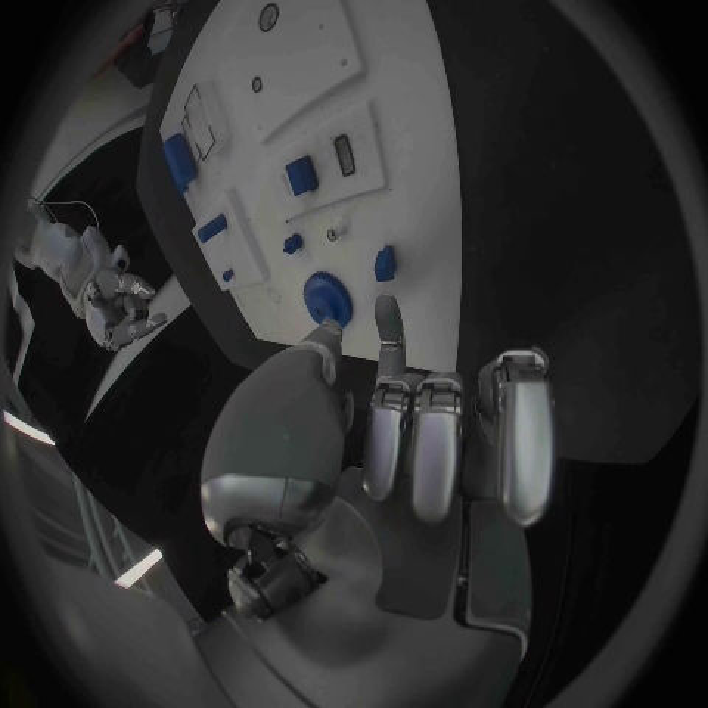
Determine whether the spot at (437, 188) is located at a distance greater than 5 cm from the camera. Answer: yep
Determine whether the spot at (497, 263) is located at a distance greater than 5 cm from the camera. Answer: yep
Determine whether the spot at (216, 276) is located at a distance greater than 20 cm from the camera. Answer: yep
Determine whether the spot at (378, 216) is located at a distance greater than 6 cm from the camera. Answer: yep
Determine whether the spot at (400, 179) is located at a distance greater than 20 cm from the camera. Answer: nope
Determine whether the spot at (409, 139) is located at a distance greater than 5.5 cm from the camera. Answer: yep
